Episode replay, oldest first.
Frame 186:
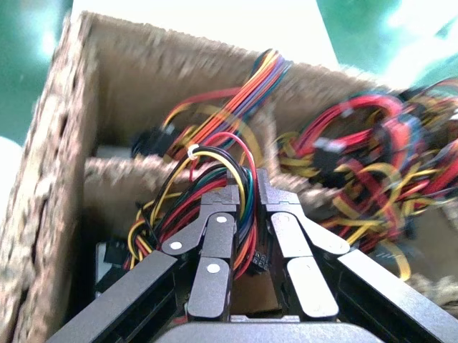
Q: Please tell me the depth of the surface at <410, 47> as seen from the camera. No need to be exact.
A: 2118 millimeters
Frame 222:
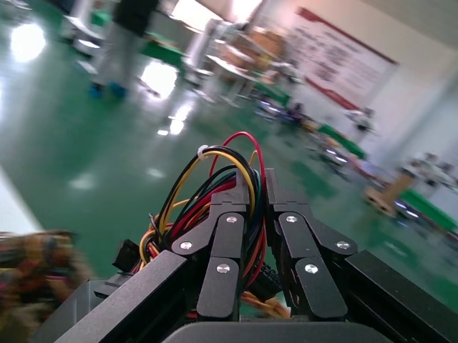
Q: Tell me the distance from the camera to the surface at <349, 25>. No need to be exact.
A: 4913 millimeters
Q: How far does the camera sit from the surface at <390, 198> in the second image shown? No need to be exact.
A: 4672 millimeters
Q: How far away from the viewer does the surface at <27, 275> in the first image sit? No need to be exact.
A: 118 millimeters
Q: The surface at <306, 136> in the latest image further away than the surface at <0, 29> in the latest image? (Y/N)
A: Y
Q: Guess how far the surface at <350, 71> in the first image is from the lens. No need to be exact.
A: 256 millimeters
